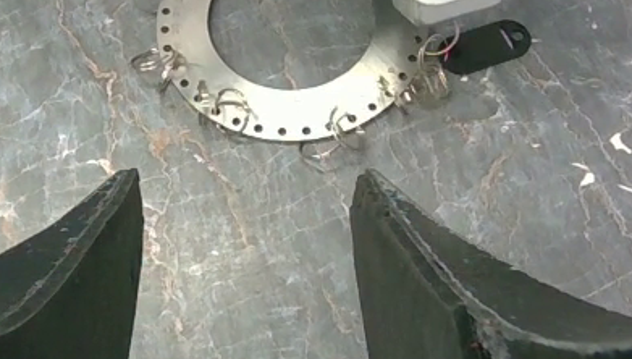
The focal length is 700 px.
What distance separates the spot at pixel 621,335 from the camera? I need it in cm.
6.8 centimetres
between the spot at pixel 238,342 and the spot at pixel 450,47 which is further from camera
The spot at pixel 450,47
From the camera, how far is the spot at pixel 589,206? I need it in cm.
32.5 centimetres
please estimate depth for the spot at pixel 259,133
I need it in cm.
33.2 centimetres
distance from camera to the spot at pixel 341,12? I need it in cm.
36.1 centimetres
